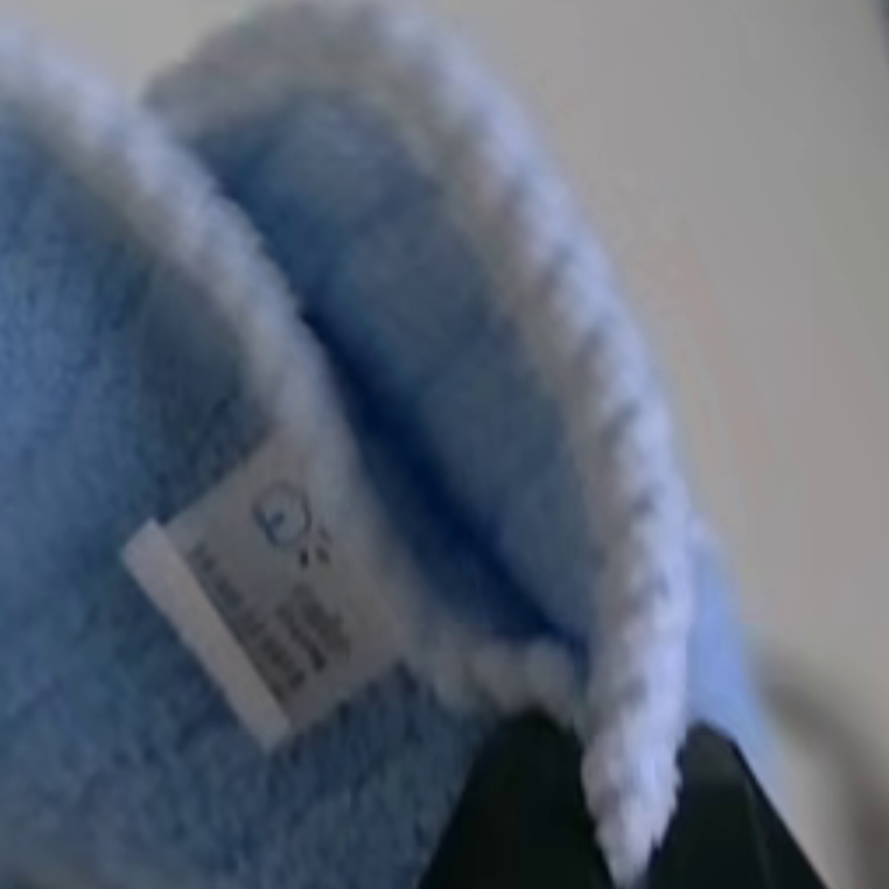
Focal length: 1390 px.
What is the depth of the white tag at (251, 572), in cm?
12.9
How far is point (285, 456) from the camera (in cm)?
12.2
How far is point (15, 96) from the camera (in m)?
0.119
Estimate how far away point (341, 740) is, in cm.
12.8
